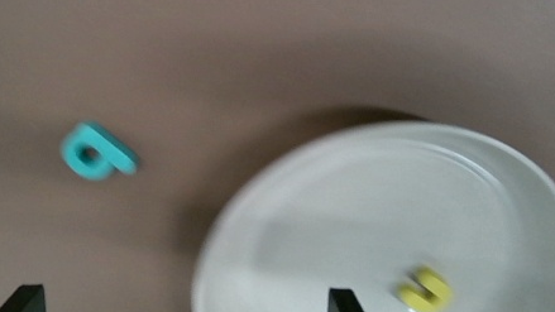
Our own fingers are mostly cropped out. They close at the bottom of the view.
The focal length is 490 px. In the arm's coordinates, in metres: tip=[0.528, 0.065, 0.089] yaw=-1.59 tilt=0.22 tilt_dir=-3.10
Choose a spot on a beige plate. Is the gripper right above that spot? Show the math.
Beige plate: pixel (486, 183)
Where the gripper would land: (197, 177)
Offset right in the image ≈ 0.147 m
Offset up in the image ≈ -0.002 m
Image right, in the arm's axes = (cos(yaw), sin(yaw)) = (cos(-1.59), sin(-1.59)) = (-0.019, -1.000)
Image up, in the arm's axes = (-sin(yaw), cos(yaw)) = (1.000, -0.019)
Move = offset right × image right + offset up × image up = 0.147 × (-0.019, -1.000) + (-0.002) × (1.000, -0.019) = (-0.005, -0.147) m
Goal = tip + move = (0.528, 0.065) + (-0.005, -0.147) = (0.523, -0.082) m
Length of the move = √((-0.005)² + (-0.147)²) = 0.147 m
Lined up (within 0.02 m)? 0.147 ≥ 0.02, so no
